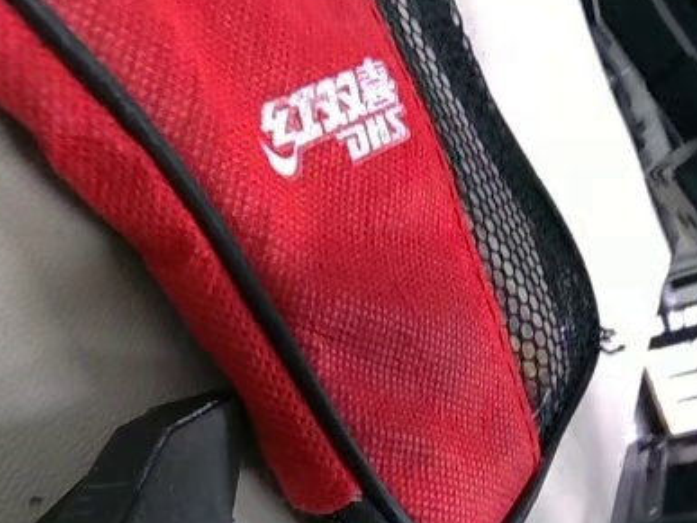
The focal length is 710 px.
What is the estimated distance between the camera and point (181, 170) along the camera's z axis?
0.299ft

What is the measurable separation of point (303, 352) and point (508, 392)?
63 millimetres

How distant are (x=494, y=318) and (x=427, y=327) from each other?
0.088 feet

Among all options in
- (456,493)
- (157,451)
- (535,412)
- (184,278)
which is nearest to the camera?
(157,451)

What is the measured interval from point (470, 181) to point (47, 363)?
4.41 inches

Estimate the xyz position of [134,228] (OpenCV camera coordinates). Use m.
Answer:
(-0.027, -0.004, 0.093)

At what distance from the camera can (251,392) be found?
97mm

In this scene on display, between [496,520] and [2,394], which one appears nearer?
[2,394]

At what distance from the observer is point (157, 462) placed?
0.072 m

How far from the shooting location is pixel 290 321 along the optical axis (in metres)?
0.100

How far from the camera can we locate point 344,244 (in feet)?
0.379

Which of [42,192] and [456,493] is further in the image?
[456,493]

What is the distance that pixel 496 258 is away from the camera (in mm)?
172

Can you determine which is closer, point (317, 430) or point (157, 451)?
point (157, 451)

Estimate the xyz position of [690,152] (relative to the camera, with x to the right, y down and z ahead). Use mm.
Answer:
(77, -25, 157)

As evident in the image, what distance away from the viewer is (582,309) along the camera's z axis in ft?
0.649

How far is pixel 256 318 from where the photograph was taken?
9.5 centimetres

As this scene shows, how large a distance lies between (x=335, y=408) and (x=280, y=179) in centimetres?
3.4

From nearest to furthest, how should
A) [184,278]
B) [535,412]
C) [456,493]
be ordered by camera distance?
[184,278] → [456,493] → [535,412]

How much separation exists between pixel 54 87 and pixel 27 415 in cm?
3.9

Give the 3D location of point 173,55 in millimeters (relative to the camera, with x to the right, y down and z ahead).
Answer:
(-22, -26, 97)

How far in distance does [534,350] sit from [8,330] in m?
0.121

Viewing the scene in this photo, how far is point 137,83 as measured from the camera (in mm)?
92
